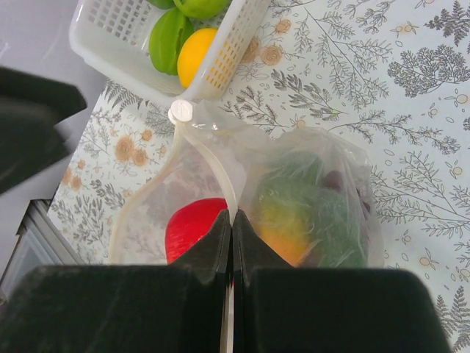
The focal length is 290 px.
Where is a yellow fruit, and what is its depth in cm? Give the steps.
Location: (193, 51)
Opposite edges: (180, 79), (205, 29)
Apparent span = sqrt((205 - 180)^2 + (79 - 29)^2) = 56 px
Real span ≈ 6.9 cm
Depth = focal length * real span / apparent span = 290 * 6.9 / 56 = 35.7 cm
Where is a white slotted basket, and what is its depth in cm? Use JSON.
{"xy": [110, 29], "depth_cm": 42.8}
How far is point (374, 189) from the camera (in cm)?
31.8
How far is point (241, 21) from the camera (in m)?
0.318
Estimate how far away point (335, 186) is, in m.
0.284
